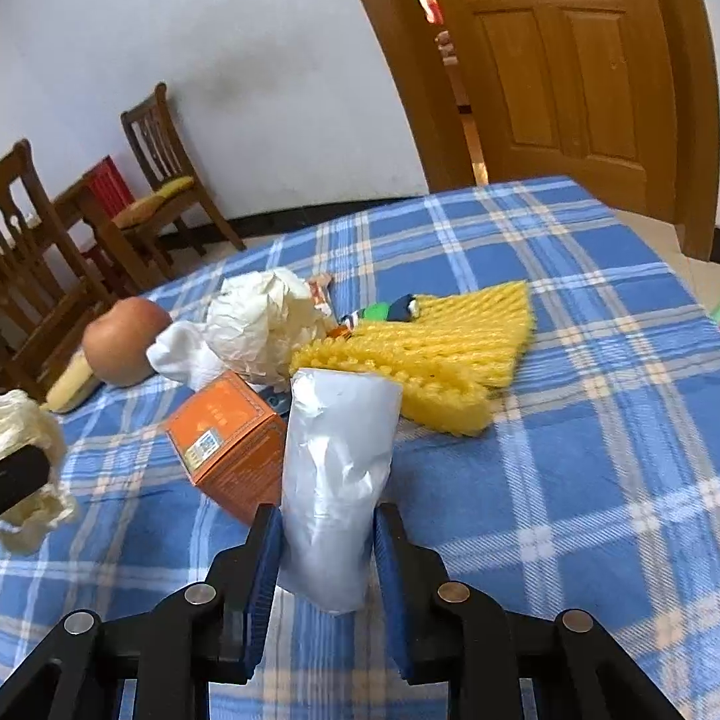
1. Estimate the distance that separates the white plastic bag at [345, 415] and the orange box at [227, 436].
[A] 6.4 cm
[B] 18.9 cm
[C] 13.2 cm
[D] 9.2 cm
[A]
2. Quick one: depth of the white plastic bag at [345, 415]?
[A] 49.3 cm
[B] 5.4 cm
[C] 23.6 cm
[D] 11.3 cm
[D]
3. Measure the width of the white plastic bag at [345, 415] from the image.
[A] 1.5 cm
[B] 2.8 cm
[B]
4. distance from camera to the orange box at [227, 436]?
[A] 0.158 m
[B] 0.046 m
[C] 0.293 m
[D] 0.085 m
[A]
